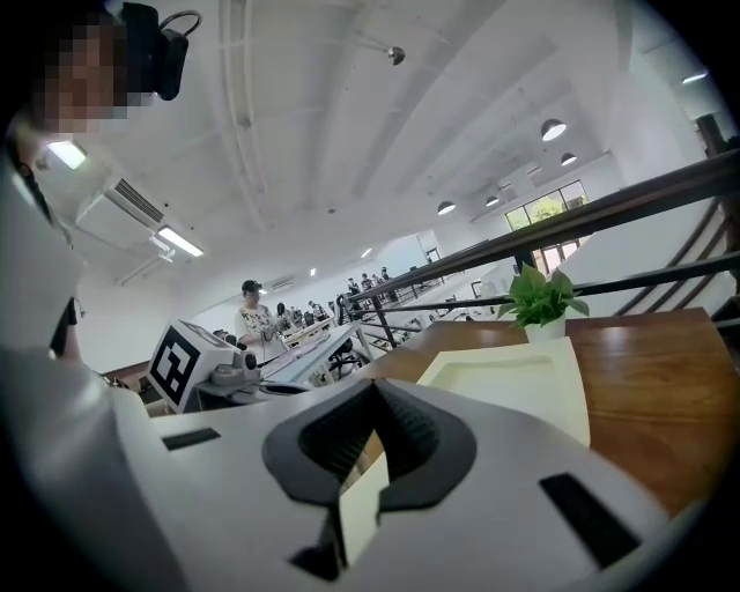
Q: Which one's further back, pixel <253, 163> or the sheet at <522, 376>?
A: Pixel <253, 163> is more distant.
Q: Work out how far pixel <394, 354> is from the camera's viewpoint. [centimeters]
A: I'd say 71.0 cm.
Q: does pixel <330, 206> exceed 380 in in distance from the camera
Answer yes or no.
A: No.
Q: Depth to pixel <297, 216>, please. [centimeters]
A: Roughly 397.3 cm.
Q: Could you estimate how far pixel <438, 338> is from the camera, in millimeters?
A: Estimated at 680 mm.
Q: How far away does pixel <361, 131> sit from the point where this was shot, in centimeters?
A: Roughly 237.2 cm.
